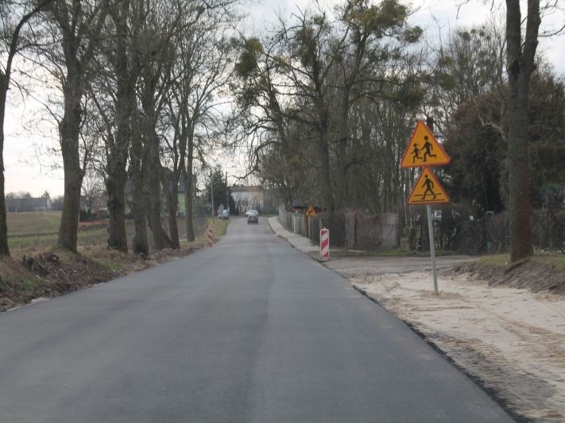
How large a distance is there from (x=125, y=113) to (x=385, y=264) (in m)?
10.8

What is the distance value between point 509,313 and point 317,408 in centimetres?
575

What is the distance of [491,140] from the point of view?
29394 mm

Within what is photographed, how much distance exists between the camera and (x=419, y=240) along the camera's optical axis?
3049 cm

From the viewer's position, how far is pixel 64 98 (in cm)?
2076

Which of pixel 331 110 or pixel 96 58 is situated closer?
pixel 96 58

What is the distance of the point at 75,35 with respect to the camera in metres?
20.8

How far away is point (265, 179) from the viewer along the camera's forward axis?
66.4m

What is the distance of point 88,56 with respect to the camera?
20.1 metres

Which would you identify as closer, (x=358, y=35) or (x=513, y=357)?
(x=513, y=357)

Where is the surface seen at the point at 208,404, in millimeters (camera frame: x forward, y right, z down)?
(5643, -630, 1646)

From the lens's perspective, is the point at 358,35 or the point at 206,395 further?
the point at 358,35

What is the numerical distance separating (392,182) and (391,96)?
1792 centimetres

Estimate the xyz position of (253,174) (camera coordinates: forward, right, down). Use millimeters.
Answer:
(37028, -1600, -2092)

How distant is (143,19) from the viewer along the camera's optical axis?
24.9 metres

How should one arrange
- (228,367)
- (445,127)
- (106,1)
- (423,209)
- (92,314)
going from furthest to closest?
(445,127)
(423,209)
(106,1)
(92,314)
(228,367)

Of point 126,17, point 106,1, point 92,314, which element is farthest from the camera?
point 126,17

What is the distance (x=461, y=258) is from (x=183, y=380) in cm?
2018

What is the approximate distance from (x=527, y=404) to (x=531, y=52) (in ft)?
36.5

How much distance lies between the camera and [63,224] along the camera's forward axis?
73.1 feet

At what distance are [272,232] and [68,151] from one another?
51174 mm

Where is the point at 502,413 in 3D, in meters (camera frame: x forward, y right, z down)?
(5.32, 1.78, 1.63)

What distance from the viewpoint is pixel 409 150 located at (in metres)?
12.6
